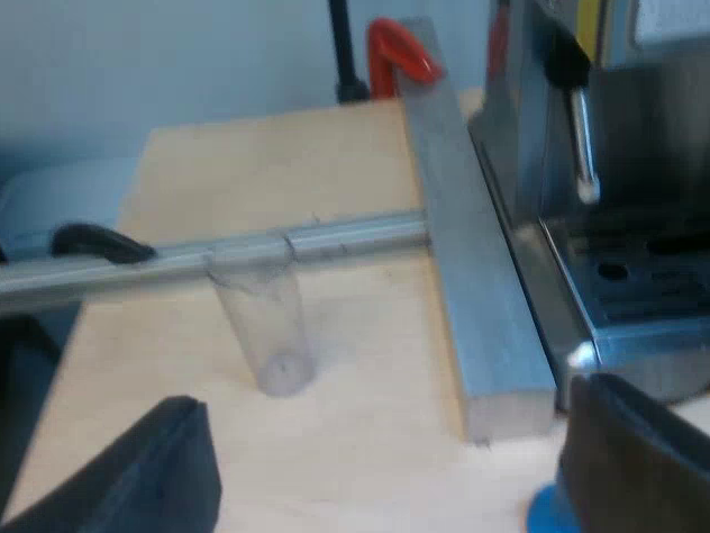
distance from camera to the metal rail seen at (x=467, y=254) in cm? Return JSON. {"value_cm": 46.6}
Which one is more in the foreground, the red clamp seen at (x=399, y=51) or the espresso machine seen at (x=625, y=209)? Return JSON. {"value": "espresso machine"}
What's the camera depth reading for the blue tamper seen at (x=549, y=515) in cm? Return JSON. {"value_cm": 35.3}
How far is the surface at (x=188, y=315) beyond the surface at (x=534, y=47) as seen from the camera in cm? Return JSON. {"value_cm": 12.7}
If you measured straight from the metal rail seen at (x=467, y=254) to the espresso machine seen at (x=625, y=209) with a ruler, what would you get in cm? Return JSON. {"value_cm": 11.5}
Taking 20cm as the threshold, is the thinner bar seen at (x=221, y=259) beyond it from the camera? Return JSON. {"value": true}
